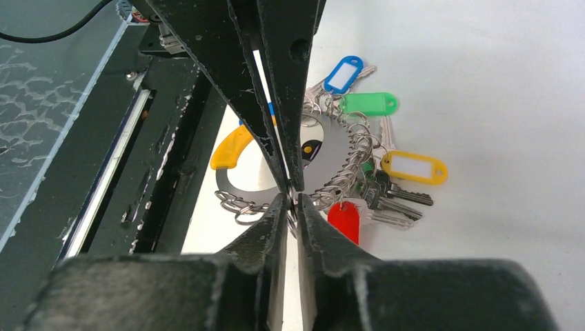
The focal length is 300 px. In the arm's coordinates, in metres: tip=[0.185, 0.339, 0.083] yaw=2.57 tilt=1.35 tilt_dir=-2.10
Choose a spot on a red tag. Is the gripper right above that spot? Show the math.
Red tag: pixel (344, 214)
Where the gripper would land: (311, 234)
Error right in the picture ~ 0.025 m
Error up in the picture ~ 0.009 m
Picture right, in the arm's axes = (cos(yaw), sin(yaw)) = (cos(2.57), sin(2.57)) = (-0.841, 0.541)
Picture up, in the arm's axes = (-sin(yaw), cos(yaw)) = (-0.541, -0.841)
Move = error right * picture right + error up * picture up = 0.025 * (-0.841, 0.541) + 0.009 * (-0.541, -0.841) = (-0.026, 0.006) m
New position = tip + move = (0.185, 0.339) + (-0.026, 0.006) = (0.159, 0.345) m
Distance to move = sqrt((-0.026)**2 + 0.006**2) = 0.027 m
Lined up (within 0.02 m)? 0.027 >= 0.02, so no
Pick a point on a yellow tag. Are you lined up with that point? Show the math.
Yellow tag: pixel (419, 168)
Where the gripper would land: (311, 234)
Error right in the picture ~ 0.084 m
Error up in the picture ~ 0.047 m
Picture right, in the arm's axes = (cos(yaw), sin(yaw)) = (cos(2.57), sin(2.57)) = (-0.841, 0.541)
Picture up, in the arm's axes = (-sin(yaw), cos(yaw)) = (-0.541, -0.841)
Move = error right * picture right + error up * picture up = 0.084 * (-0.841, 0.541) + 0.047 * (-0.541, -0.841) = (-0.096, 0.006) m
New position = tip + move = (0.185, 0.339) + (-0.096, 0.006) = (0.089, 0.345) m
Distance to move = sqrt((-0.096)**2 + 0.006**2) = 0.096 m
Lined up (within 0.02 m)? 0.096 >= 0.02, so no
